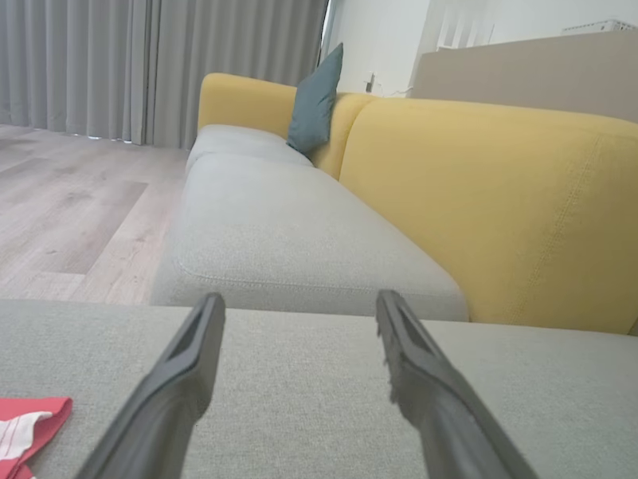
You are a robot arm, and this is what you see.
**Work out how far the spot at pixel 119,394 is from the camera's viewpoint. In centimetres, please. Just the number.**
27.9

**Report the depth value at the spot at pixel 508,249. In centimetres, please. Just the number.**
72.0

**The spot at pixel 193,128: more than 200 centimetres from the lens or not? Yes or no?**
yes

